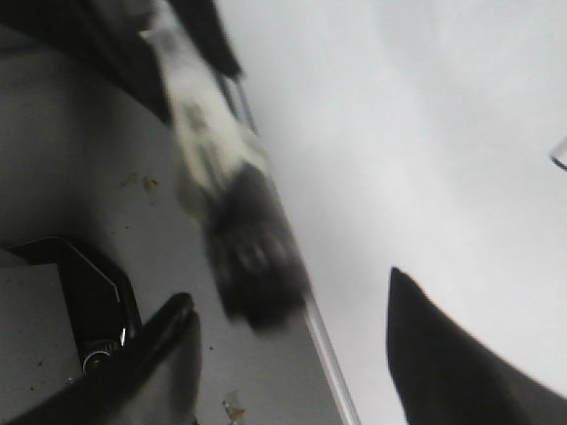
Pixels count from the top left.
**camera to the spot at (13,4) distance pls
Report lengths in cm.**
11.2

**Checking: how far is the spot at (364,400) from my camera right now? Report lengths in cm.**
37.1

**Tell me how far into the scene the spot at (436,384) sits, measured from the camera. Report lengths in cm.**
8.5

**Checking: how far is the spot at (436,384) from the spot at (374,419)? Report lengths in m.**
0.311

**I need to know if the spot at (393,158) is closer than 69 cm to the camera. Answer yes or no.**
Yes.

